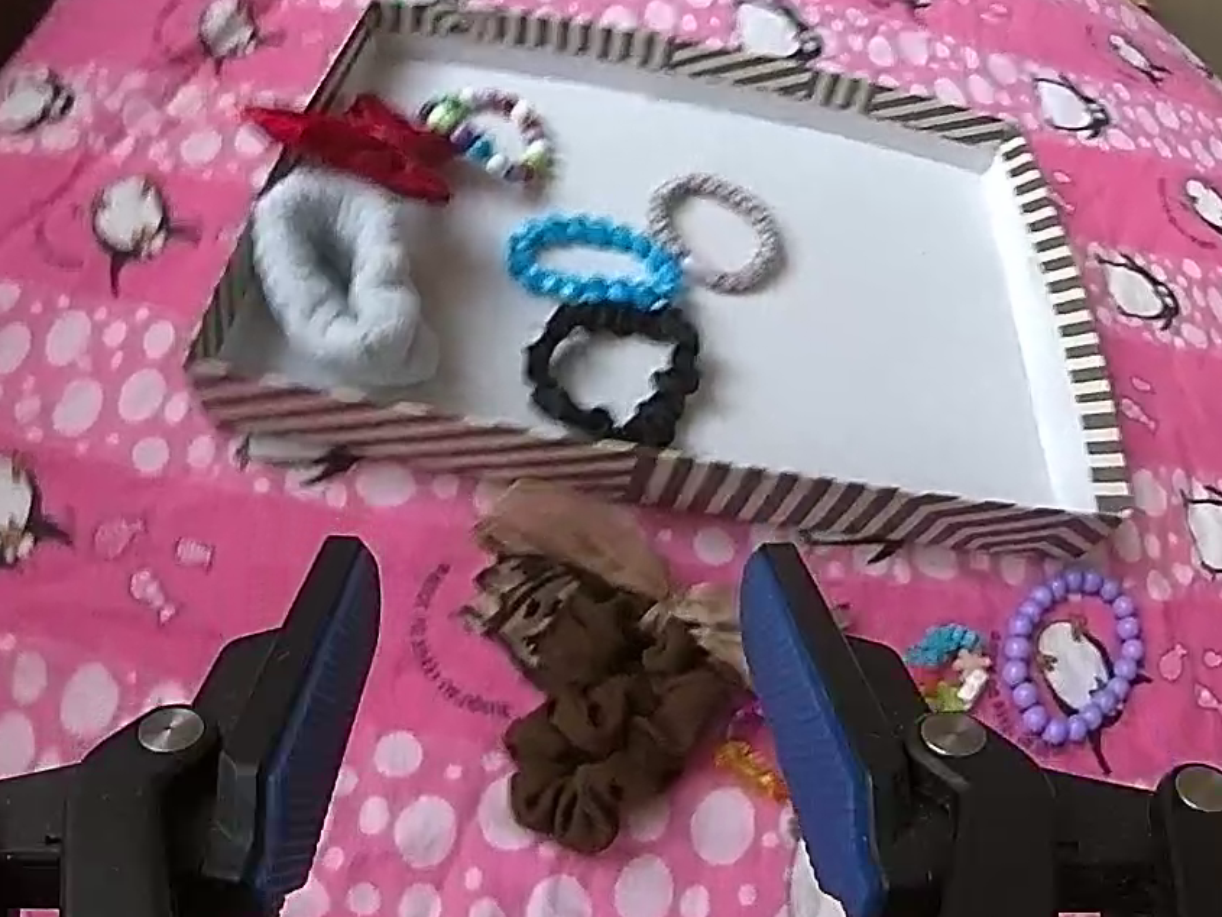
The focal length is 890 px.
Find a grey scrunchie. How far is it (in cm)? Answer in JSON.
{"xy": [330, 259], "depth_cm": 30.8}
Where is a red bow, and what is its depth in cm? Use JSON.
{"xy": [369, 141], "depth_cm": 31.5}
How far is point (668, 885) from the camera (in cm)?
22.1
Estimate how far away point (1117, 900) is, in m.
0.06
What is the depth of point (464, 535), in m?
0.28
